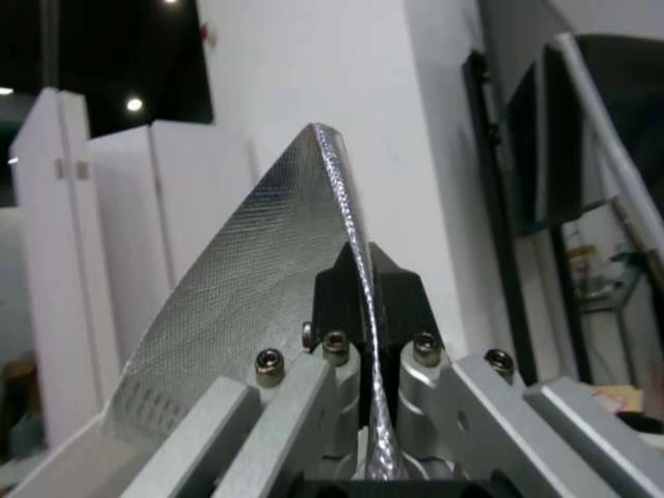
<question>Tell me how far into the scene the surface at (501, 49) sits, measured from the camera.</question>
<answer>808 mm</answer>
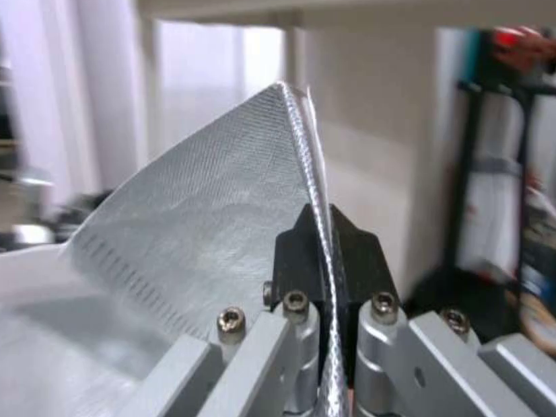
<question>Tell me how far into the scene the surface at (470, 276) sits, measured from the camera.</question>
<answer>1064 mm</answer>
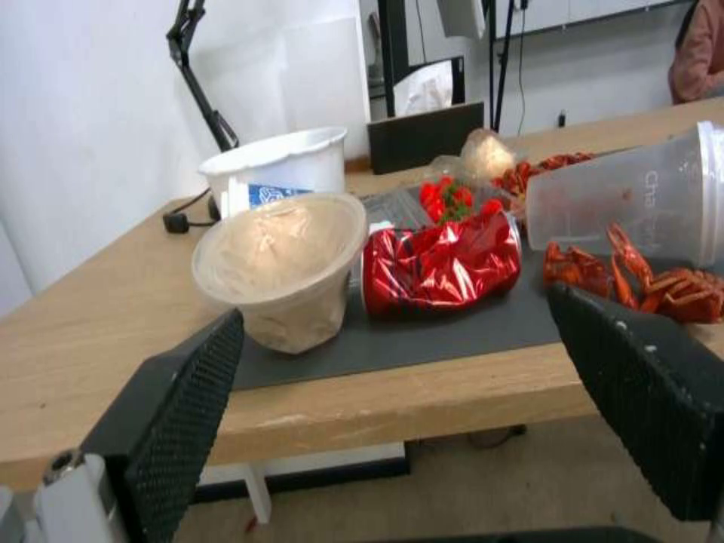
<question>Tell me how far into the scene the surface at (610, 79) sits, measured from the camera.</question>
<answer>2716 mm</answer>
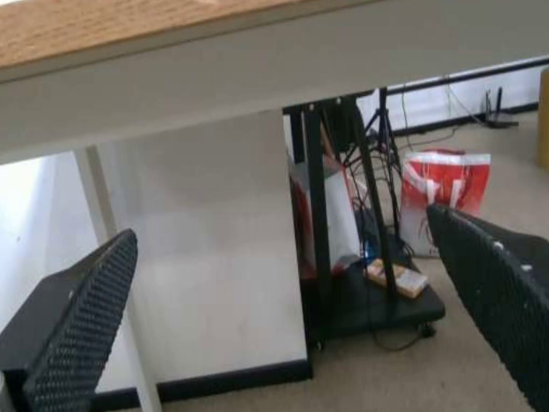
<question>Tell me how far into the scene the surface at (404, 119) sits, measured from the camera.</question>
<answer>2947 mm</answer>
